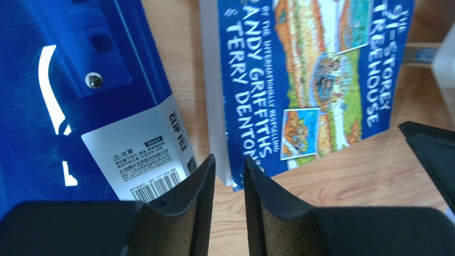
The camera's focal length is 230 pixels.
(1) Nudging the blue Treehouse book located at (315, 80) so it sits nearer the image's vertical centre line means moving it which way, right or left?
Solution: left
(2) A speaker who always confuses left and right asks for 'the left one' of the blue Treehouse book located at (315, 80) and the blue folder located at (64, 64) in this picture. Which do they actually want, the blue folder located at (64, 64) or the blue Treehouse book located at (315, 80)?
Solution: the blue Treehouse book
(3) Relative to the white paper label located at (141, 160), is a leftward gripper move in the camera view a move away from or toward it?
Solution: toward
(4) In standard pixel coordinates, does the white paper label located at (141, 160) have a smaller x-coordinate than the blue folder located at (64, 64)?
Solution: no
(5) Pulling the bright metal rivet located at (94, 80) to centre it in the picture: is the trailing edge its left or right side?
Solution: left
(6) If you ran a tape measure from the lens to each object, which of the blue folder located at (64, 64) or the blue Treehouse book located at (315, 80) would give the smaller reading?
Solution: the blue folder
